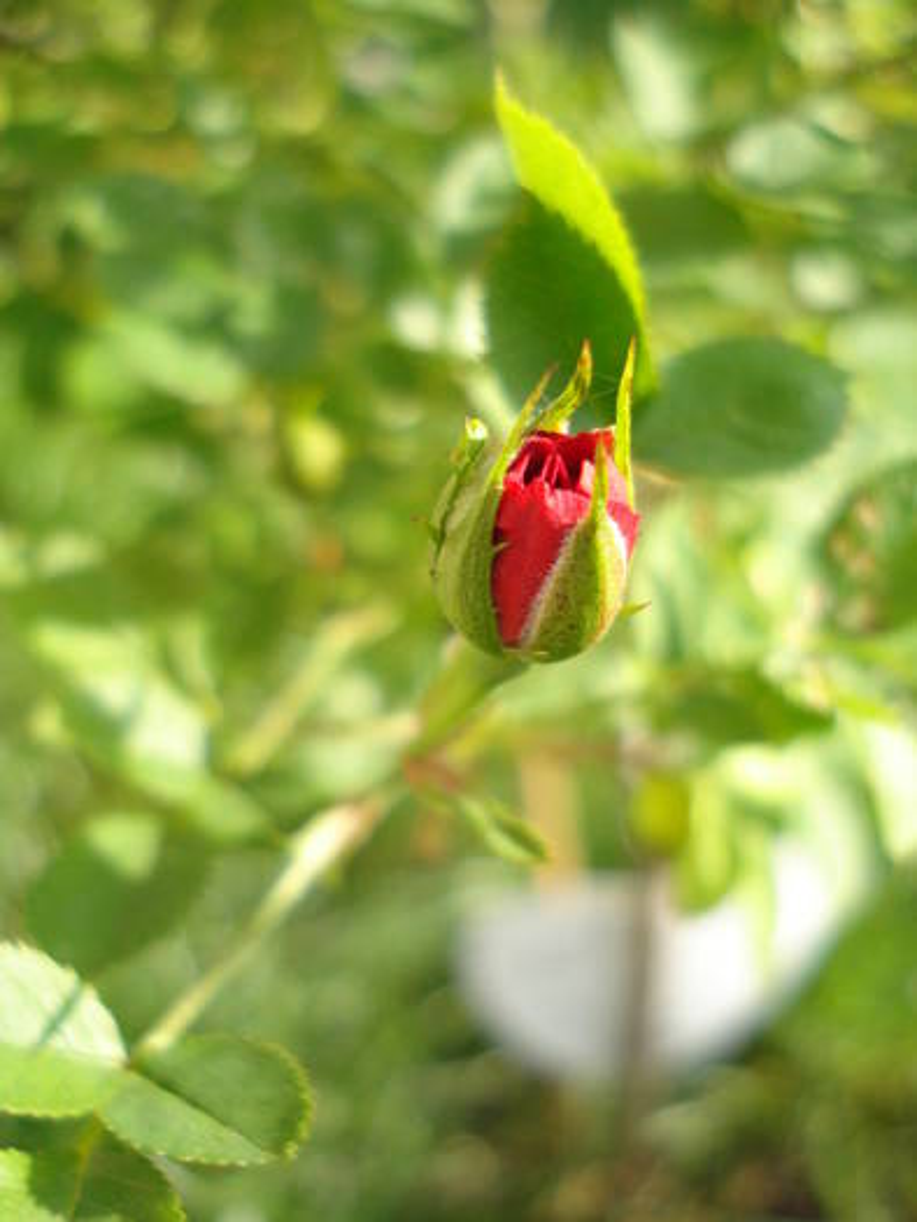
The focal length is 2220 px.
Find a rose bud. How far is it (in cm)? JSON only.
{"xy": [538, 529], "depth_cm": 17.6}
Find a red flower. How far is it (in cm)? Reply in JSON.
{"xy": [548, 517], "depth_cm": 17.5}
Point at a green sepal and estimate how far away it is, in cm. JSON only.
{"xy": [475, 527], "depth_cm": 17.7}
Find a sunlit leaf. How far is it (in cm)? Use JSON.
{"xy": [562, 264], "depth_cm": 20.0}
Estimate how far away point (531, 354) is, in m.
0.21
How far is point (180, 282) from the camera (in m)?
0.29
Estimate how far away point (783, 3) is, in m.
0.30
